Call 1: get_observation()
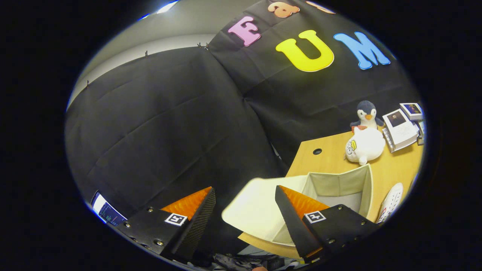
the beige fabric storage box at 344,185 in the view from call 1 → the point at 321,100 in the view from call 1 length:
602 millimeters.
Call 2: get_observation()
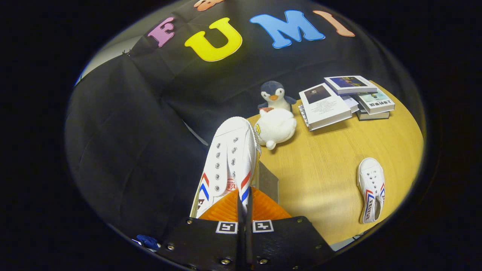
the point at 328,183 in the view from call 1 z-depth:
292 millimeters.
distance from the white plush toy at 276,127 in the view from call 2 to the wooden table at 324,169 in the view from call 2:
245 millimeters.
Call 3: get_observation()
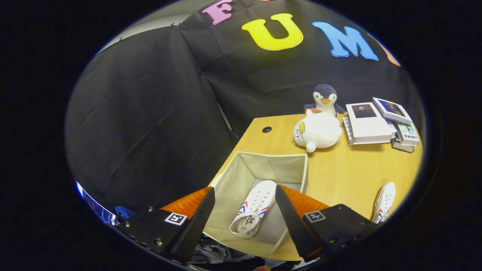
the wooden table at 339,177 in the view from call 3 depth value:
296 millimeters.
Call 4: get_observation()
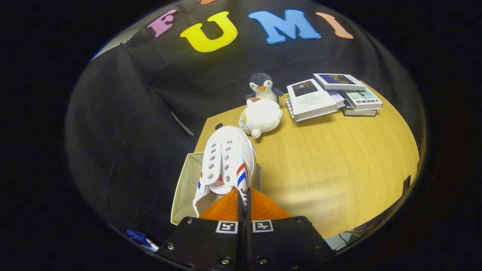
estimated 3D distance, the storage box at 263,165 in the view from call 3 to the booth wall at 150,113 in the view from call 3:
699 millimeters.
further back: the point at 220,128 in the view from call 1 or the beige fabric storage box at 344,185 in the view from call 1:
The point at 220,128 in the view from call 1.
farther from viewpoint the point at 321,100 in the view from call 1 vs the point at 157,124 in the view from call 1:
The point at 321,100 in the view from call 1.
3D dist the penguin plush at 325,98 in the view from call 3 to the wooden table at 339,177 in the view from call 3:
339 millimeters.
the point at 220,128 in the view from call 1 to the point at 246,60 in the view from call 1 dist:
622 millimeters.
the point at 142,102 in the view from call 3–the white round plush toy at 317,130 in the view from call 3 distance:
877 millimeters.
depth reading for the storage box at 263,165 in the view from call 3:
346 millimeters.
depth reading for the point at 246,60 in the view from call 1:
745 millimeters.
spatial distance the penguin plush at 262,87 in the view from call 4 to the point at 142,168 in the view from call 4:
915 millimeters.
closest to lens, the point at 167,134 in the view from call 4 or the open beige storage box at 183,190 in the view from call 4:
The open beige storage box at 183,190 in the view from call 4.
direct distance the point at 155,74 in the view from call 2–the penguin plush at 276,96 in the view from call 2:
901 millimeters.
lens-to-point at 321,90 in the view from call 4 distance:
415 millimeters.
